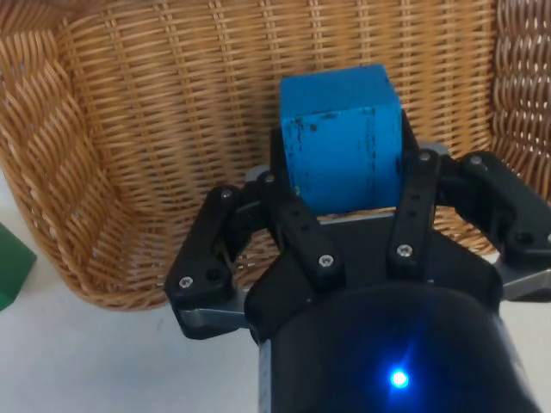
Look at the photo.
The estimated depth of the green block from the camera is 33.9 cm.
